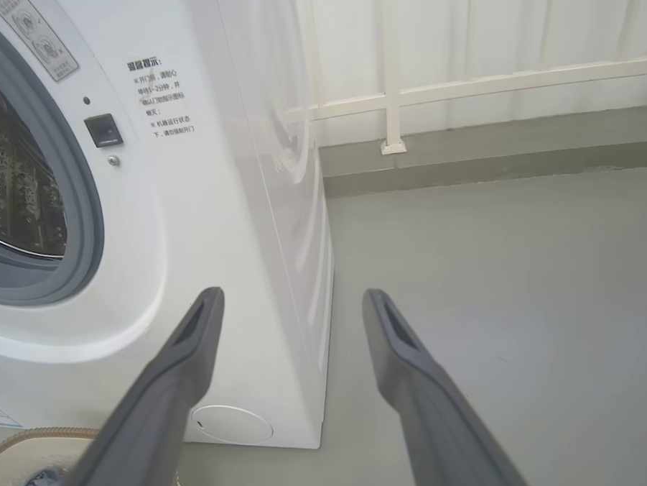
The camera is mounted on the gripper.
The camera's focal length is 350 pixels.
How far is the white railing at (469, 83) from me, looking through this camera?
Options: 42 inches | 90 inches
42 inches
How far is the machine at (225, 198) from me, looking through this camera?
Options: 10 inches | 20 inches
10 inches
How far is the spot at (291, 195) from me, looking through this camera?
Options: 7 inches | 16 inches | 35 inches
16 inches
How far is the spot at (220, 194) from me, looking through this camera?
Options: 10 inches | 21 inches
10 inches
